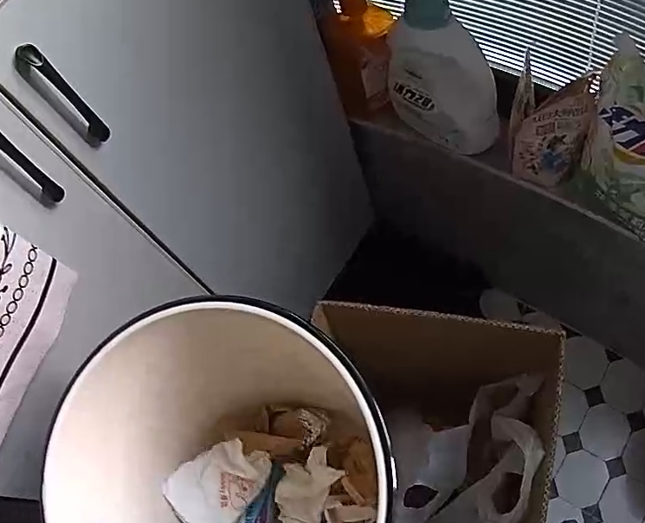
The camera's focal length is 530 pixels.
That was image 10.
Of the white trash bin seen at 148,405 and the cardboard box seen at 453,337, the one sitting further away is the cardboard box.
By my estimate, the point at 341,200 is 0.881 m from the camera.
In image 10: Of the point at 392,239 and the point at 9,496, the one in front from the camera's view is the point at 9,496.
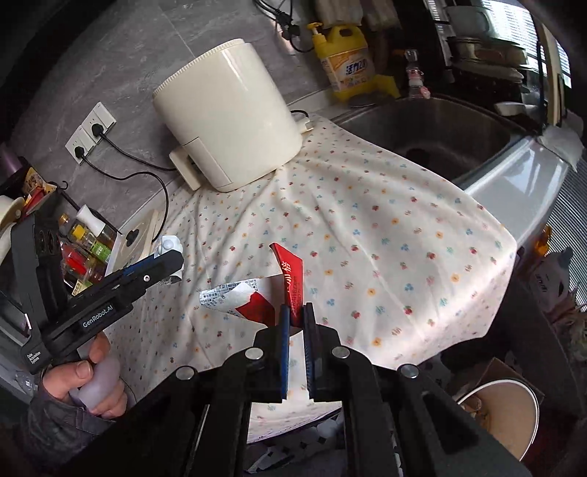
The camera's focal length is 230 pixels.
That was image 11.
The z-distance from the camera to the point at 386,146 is 0.493 m.
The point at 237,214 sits 0.367 m from the camera.
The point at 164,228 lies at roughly 0.474 m from the camera.
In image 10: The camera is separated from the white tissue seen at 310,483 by 0.463 m.
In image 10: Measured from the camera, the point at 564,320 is 0.940 m away.
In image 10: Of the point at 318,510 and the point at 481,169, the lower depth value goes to the point at 318,510.
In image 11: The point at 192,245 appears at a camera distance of 0.370 m.
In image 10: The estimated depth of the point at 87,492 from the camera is 0.336 m.
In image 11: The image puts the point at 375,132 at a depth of 0.466 m.
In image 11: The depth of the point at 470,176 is 0.211 m.
